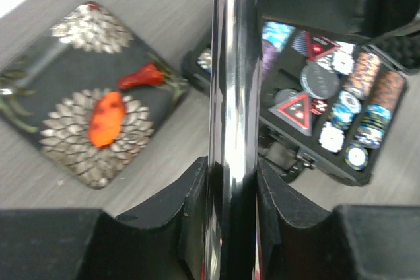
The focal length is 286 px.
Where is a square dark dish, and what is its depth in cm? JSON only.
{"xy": [22, 74], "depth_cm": 35.9}
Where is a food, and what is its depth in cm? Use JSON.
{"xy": [107, 117], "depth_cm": 37.1}
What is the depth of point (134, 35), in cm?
40.2
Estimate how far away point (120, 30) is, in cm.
39.9
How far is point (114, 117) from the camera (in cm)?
37.6
